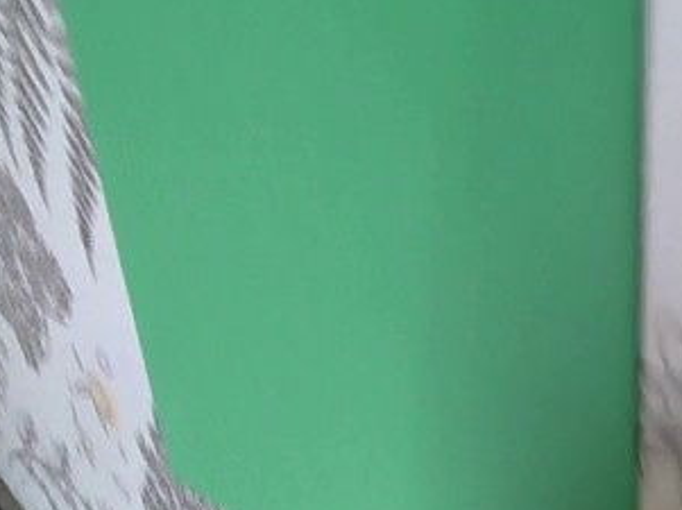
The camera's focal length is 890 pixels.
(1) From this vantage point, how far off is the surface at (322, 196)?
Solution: 0.092 m.
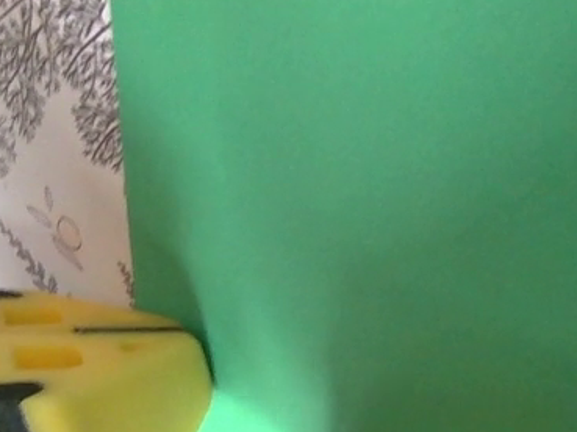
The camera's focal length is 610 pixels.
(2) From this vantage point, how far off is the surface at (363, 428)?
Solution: 0.091 m.
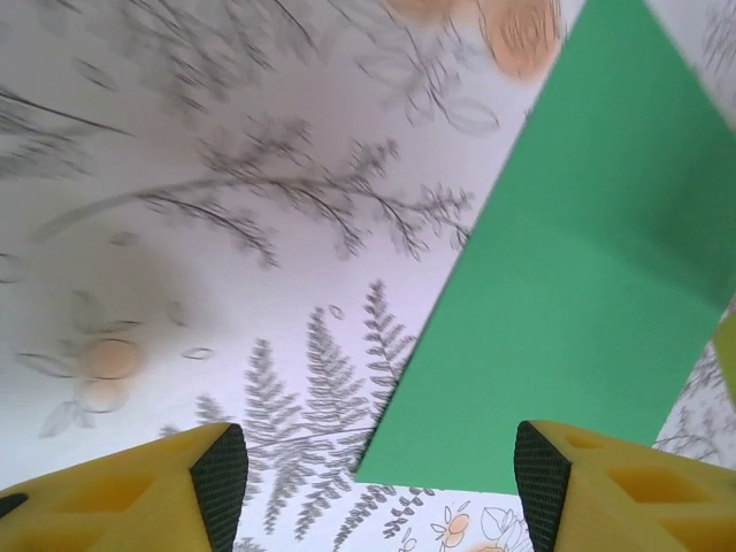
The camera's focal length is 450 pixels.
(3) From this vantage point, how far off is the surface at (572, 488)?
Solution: 0.068 m.
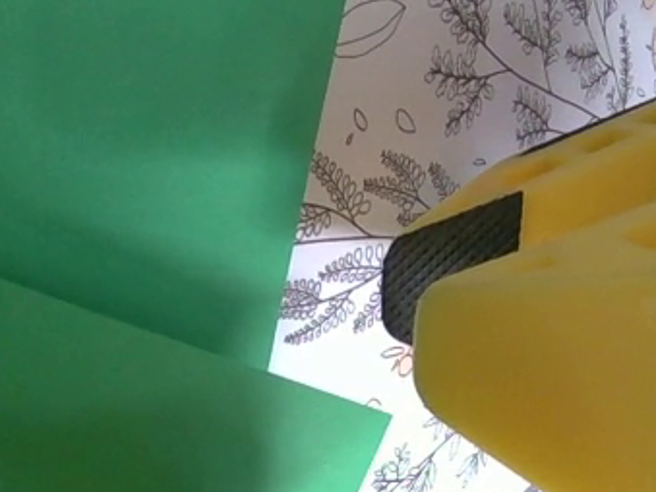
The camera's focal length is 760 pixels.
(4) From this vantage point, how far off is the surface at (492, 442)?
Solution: 0.084 m.
